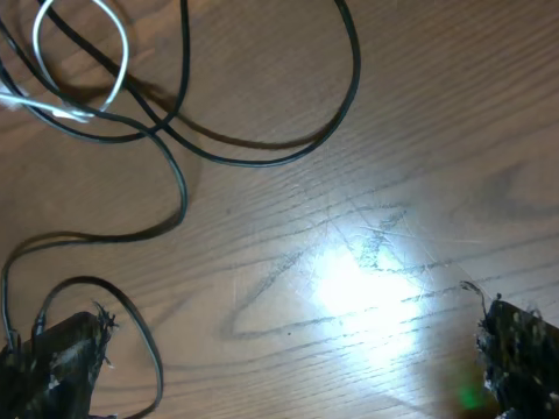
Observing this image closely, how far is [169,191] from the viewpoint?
299 millimetres

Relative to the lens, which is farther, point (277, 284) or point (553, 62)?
point (277, 284)

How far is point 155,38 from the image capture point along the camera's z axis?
0.264m

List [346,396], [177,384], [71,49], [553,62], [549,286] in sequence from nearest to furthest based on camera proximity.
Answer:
[553,62], [549,286], [71,49], [346,396], [177,384]

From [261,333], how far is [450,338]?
14.9 cm

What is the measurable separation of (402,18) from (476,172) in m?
0.108

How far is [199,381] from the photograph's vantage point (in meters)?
0.354

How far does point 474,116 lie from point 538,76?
40mm

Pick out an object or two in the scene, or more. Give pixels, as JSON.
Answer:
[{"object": "black cable", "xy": [181, 175]}]

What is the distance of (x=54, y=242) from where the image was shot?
1.121ft

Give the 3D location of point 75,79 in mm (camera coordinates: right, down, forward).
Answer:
(-156, -99, 288)

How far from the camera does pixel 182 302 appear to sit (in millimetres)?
330

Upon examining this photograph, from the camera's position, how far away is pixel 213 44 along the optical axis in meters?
0.256

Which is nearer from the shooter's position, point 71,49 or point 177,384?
point 71,49

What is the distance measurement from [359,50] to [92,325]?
0.217 metres

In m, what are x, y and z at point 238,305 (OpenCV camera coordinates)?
(-0.035, 0.081, 0.318)

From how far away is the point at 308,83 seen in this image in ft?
0.821

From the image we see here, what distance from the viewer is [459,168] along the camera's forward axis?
245 mm
